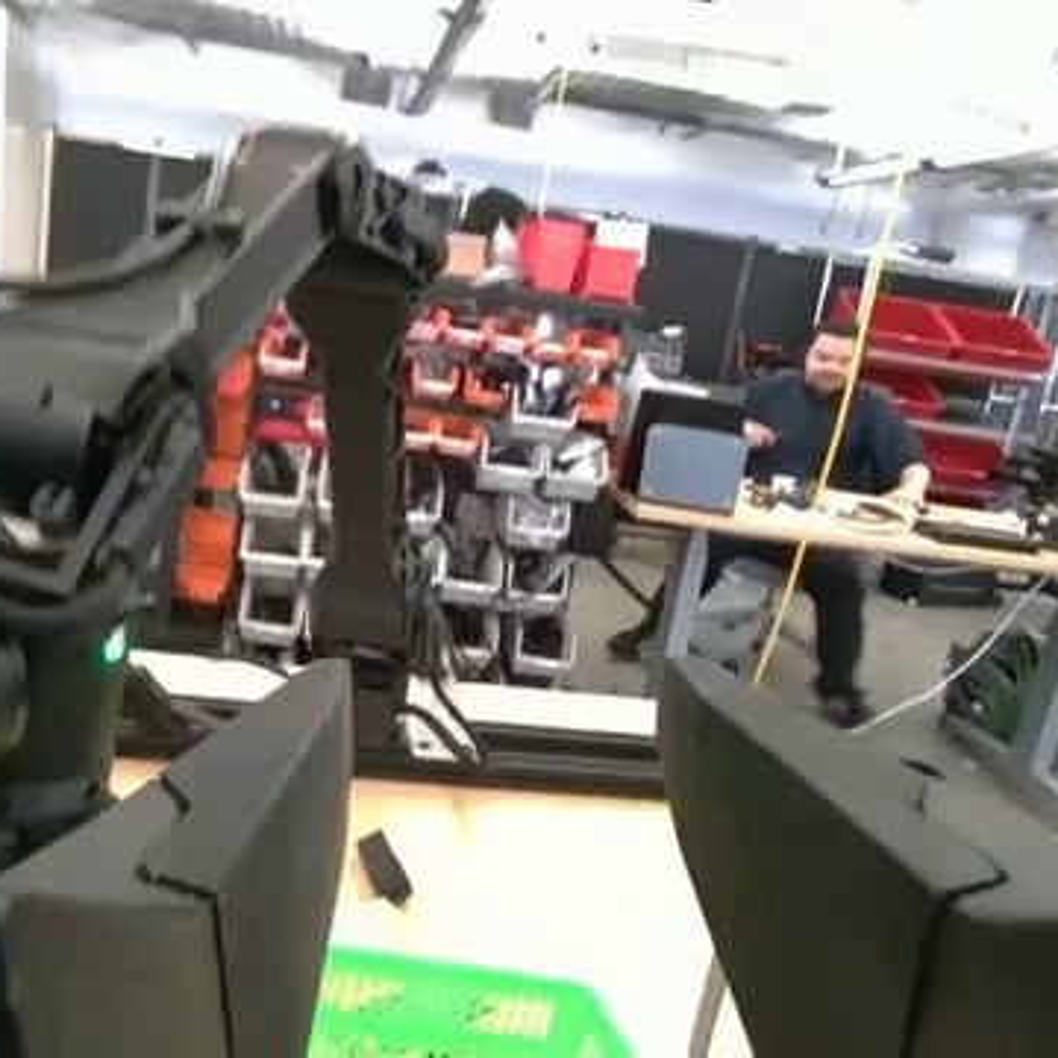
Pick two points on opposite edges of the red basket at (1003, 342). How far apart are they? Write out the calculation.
Actual size: about 49.3 cm
Edge pixels: (955, 333), (1051, 347)
Size in pixels = sqrt((1051 - 955)^2 + (347 - 333)^2) = 97 px
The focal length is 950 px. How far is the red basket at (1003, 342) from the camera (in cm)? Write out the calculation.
Depth = focal length * actual size / size in pixels = 950 * 49.3 / 97 = 482.8 cm
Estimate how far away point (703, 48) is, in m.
4.51
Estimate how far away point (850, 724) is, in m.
3.19
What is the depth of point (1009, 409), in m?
4.90
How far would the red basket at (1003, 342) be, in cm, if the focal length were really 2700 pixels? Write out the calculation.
Depth = focal length * actual size / size in pixels = 2700 * 49.3 / 97 = 1372.3 cm
